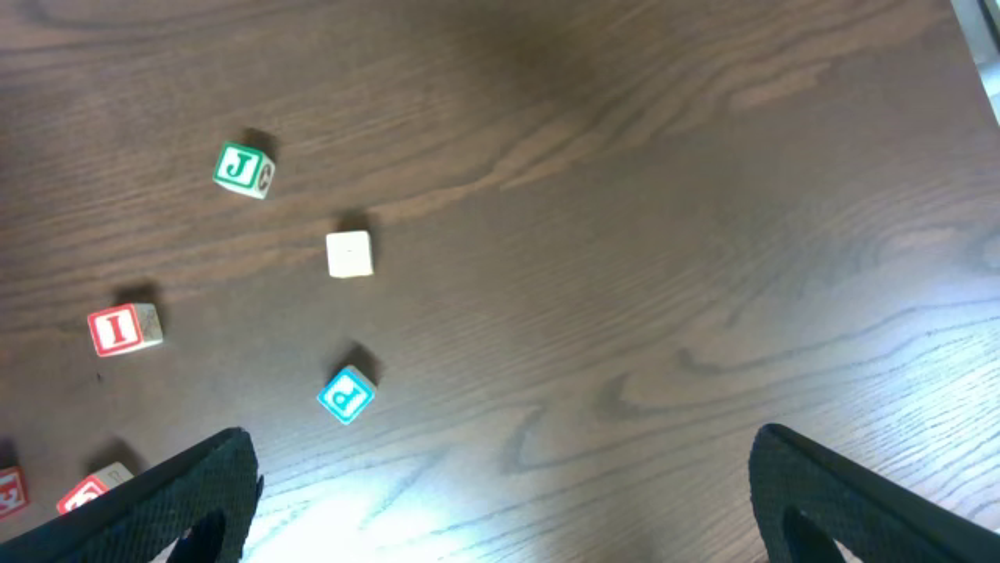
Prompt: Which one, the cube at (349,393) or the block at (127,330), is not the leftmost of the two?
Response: the cube

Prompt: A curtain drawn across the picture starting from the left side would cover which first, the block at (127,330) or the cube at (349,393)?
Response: the block

